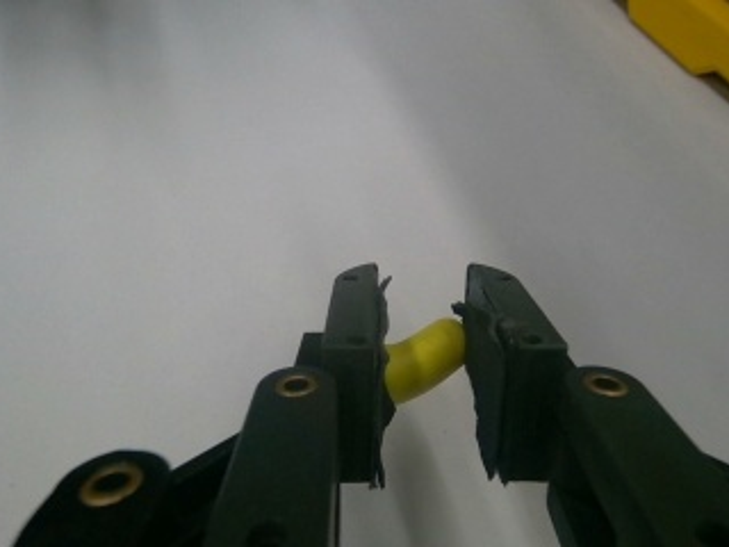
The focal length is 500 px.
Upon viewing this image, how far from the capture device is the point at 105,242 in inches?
6.23

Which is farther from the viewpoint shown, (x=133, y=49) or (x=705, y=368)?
(x=133, y=49)

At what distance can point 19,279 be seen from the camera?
150mm

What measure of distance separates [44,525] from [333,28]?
0.229 metres

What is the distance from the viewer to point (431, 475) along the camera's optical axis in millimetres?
119

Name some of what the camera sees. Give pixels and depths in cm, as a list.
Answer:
- small yellow plug (424, 356): 8.9 cm

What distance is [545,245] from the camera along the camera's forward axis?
0.526ft

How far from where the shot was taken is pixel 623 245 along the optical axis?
161 mm

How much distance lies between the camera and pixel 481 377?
8.3cm

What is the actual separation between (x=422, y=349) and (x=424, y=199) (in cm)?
9.1

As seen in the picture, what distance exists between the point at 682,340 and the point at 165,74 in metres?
0.215

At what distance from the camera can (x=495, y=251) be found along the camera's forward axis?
158mm

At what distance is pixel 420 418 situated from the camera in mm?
127

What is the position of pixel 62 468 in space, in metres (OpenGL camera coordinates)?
(-0.072, -0.046, -0.120)

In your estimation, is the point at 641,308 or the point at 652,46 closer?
the point at 641,308

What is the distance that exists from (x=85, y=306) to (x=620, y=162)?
188mm

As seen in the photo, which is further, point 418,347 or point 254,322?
point 254,322

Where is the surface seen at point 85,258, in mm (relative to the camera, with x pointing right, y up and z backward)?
(-86, 5, -155)
